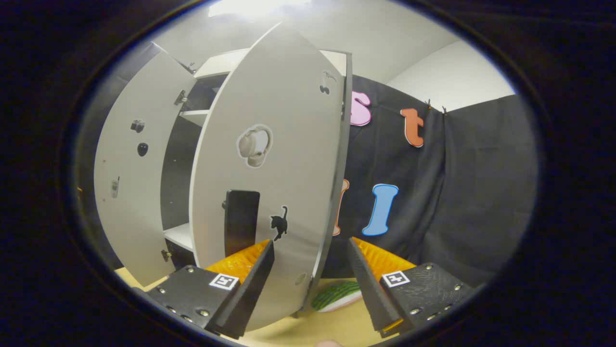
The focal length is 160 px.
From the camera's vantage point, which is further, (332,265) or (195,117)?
(332,265)

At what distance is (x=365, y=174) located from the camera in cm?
71.6

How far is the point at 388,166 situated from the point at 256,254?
2.559 feet

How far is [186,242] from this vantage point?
1.076 ft

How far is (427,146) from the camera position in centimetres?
74.4

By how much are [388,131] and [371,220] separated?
54.9 centimetres

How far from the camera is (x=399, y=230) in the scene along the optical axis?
0.749 metres

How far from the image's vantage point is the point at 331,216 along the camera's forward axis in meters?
0.322

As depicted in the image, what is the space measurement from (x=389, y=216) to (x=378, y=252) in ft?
2.496

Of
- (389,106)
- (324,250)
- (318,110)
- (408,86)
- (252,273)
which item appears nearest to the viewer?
(252,273)

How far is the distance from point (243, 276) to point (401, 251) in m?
1.055

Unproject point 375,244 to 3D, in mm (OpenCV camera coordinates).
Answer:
(385, 437, 747)

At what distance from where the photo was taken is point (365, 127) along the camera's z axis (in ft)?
2.328

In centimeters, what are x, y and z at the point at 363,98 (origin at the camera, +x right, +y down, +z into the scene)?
(29.9, -48.8, 70.5)

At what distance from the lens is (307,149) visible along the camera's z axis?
9.58 inches

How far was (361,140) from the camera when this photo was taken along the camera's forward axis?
2.324ft

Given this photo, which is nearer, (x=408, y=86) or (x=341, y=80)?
(x=341, y=80)

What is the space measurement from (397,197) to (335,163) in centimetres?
61.7

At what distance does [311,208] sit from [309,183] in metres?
0.054

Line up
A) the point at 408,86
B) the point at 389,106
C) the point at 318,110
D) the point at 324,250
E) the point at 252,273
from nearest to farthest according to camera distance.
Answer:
the point at 252,273
the point at 318,110
the point at 324,250
the point at 389,106
the point at 408,86

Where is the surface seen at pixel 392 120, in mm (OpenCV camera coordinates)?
(478, -362, 726)

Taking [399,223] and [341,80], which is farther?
[399,223]

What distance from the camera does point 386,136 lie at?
722 mm
